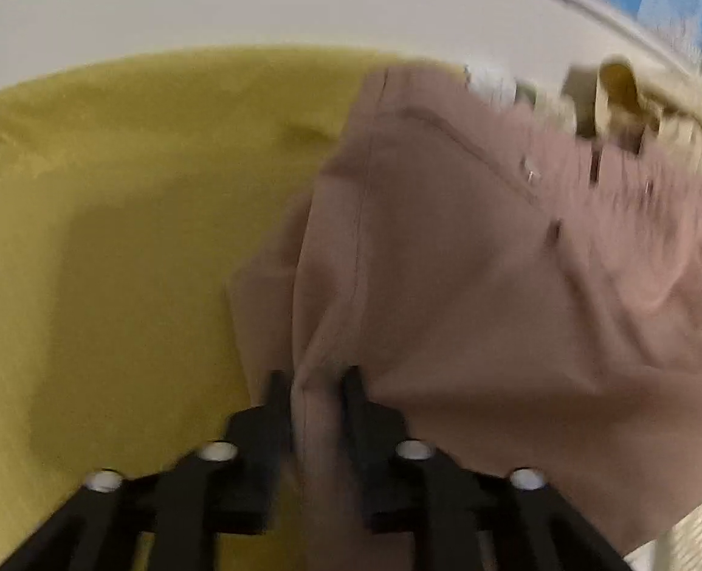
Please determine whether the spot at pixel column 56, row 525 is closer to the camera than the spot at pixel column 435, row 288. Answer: yes
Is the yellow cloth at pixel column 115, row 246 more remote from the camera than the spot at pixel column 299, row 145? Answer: no
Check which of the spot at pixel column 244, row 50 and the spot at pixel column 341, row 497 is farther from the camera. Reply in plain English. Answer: Of the pair the spot at pixel column 244, row 50 and the spot at pixel column 341, row 497, the one farther out is the spot at pixel column 244, row 50.
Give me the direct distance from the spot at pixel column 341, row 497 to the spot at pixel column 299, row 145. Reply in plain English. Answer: The direct distance between the spot at pixel column 341, row 497 and the spot at pixel column 299, row 145 works out to 0.220 m.
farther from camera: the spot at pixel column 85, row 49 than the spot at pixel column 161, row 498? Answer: yes
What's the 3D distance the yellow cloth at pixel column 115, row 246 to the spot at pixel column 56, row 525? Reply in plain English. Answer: The distance separating the yellow cloth at pixel column 115, row 246 and the spot at pixel column 56, row 525 is roughly 0.164 m.
